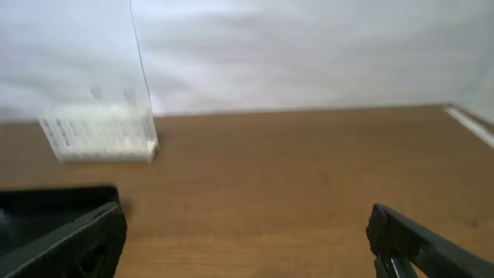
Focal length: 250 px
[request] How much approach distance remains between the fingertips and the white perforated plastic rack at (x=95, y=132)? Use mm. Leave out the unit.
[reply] 287
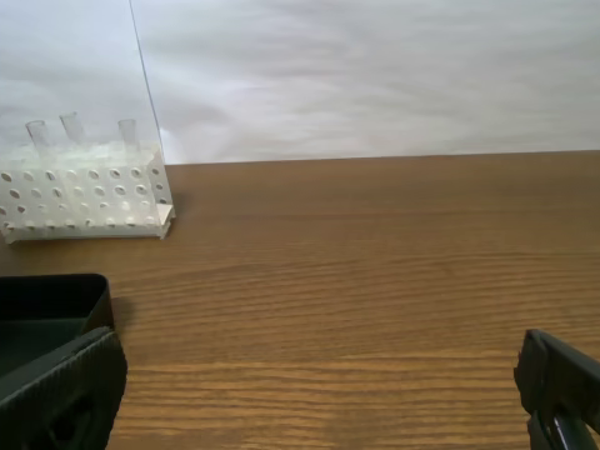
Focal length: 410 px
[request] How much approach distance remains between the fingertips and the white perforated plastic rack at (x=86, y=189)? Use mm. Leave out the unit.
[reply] 297
